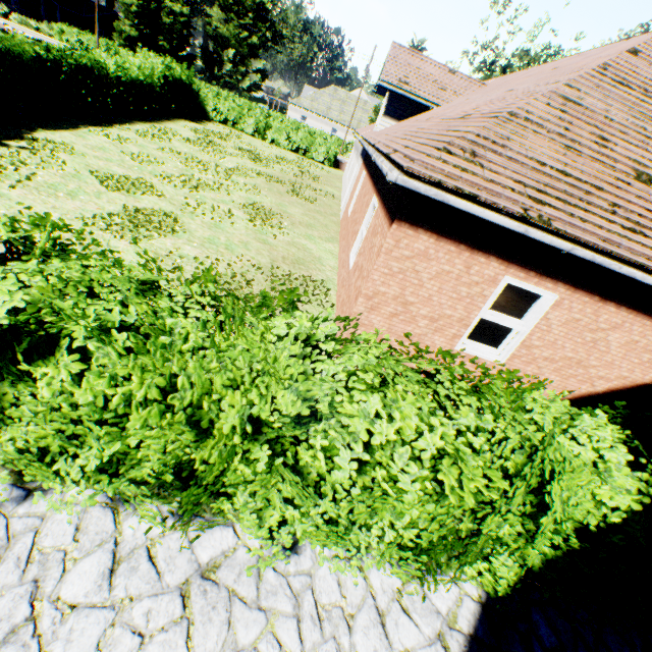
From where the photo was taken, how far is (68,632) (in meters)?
2.42

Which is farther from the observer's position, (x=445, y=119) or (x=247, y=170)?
(x=247, y=170)

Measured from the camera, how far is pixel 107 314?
2.11 m

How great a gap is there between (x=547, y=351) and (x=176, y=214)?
980cm

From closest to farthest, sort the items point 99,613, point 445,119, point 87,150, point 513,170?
point 99,613
point 513,170
point 445,119
point 87,150

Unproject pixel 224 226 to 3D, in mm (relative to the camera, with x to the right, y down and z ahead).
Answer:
(-3068, -3006, 9867)

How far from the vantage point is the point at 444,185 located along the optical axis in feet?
14.8

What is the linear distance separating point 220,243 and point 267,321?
6.74 meters

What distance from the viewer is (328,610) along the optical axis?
306cm

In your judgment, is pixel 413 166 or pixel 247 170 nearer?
pixel 413 166

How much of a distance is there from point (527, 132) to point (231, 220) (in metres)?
8.07

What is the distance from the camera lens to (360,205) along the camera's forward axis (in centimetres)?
983

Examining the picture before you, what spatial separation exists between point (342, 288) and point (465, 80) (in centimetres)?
1239

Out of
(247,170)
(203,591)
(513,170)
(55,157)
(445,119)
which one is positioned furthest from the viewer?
(247,170)

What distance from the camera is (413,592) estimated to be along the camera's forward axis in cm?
339

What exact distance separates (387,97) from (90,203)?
41.7ft

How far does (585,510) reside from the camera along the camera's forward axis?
104 inches

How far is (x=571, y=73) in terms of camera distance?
6.67m

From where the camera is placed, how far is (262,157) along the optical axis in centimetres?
2200

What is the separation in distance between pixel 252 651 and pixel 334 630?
0.75m

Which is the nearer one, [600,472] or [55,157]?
[600,472]

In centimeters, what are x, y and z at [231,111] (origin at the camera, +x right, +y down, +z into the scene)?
(-807, -1836, 2791)

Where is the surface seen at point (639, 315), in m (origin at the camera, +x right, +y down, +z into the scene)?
(5.43, -0.19, 5.65)
